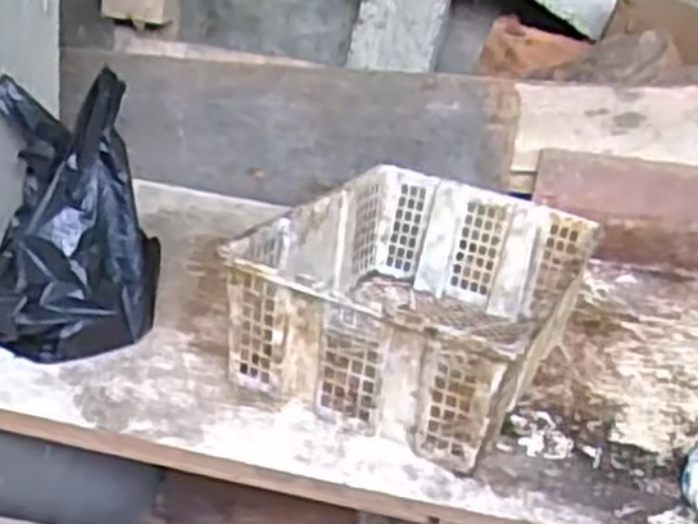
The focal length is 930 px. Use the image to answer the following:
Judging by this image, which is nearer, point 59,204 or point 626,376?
point 59,204

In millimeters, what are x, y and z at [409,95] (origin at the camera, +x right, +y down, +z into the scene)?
(100, -272, 1532)

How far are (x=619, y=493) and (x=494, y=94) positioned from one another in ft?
2.442

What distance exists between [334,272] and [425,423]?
1.160 feet

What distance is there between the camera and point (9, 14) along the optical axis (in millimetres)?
1130

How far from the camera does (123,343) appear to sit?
1091 mm

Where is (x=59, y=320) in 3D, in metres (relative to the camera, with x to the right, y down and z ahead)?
(-0.315, 0.064, 1.019)

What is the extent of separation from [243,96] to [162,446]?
789mm

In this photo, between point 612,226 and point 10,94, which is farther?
point 612,226

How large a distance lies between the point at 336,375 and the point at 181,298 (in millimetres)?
344

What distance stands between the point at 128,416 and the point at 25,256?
228 mm

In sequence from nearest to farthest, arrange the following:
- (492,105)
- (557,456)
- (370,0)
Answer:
(557,456) < (492,105) < (370,0)

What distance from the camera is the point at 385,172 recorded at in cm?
136.1

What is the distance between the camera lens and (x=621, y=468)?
1015 mm

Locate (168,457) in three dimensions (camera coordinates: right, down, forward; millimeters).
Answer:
(-178, 193, 921)

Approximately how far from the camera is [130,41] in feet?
5.261

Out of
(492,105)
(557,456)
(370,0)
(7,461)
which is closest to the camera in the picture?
(557,456)

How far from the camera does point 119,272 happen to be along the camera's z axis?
42.69 inches

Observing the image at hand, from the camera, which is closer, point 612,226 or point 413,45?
point 612,226

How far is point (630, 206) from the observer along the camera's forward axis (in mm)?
1582

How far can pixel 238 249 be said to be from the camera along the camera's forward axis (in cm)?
103.1

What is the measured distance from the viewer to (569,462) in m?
1.004

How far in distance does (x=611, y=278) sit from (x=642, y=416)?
0.420m
